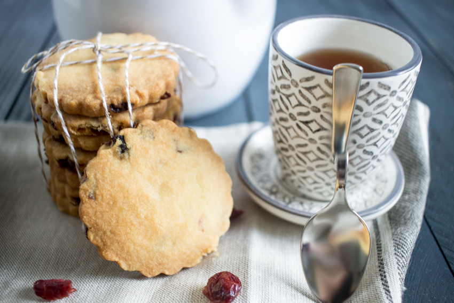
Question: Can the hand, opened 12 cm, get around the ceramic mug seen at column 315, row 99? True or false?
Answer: True

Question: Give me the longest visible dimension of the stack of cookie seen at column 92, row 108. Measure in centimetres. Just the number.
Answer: 7.4

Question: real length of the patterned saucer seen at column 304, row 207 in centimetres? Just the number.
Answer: 8.5

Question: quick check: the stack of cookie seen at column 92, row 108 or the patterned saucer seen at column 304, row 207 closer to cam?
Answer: stack of cookie

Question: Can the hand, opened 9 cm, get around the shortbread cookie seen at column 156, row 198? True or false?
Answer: True

